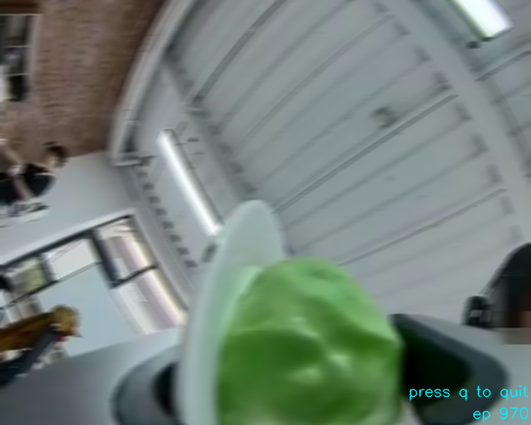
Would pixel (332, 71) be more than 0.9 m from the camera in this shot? yes
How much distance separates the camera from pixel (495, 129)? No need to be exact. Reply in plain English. I'd estimate 0.7 m.
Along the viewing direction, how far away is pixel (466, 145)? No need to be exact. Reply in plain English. Looks like 0.9 m.
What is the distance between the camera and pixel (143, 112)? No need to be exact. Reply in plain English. Approximately 2.9 m.
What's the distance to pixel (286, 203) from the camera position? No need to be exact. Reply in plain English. Close to 1.9 m.
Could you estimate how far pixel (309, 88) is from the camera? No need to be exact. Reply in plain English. Somewhere near 1.5 m.
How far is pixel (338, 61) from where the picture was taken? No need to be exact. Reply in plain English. Approximately 1.3 m.
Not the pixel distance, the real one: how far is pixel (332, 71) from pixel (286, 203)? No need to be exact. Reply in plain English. ~1.1 m
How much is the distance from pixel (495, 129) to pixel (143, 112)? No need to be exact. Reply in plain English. 3.9 m
